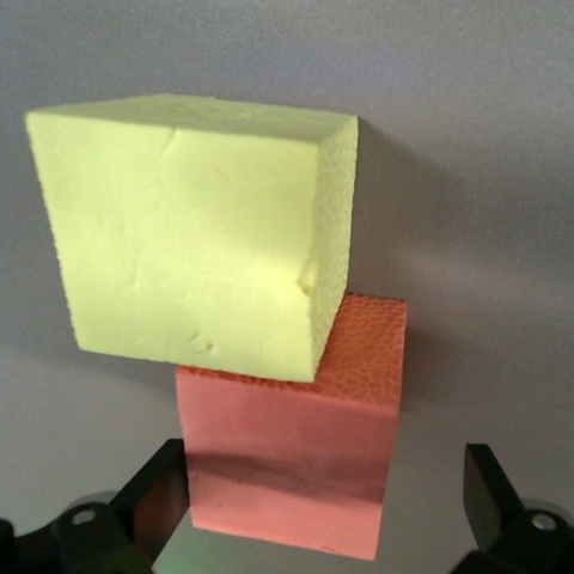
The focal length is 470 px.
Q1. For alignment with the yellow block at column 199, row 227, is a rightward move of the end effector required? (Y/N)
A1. N.

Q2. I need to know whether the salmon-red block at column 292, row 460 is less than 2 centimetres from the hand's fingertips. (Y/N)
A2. N.

